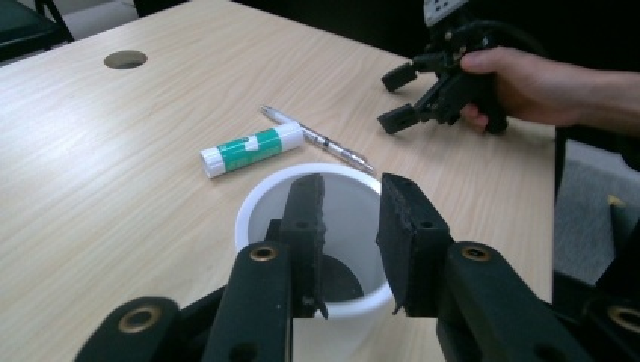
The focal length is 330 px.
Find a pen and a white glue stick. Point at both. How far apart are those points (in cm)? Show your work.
Pen: pixel (347, 154), depth ≈ 32.4 cm
White glue stick: pixel (248, 150), depth ≈ 29.5 cm
Gap across the image ≈ 9.2 cm
Depth gap = 32.4 − 29.5 = 2.9 cm
Distance = √(gap across the image² + depth gap²) = √(9.2² + 2.9²) = 9.6 cm
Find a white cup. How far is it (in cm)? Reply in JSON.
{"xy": [328, 340], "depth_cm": 21.6}
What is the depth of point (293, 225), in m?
0.078
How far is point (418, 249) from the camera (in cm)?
7.8
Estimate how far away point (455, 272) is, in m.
0.068
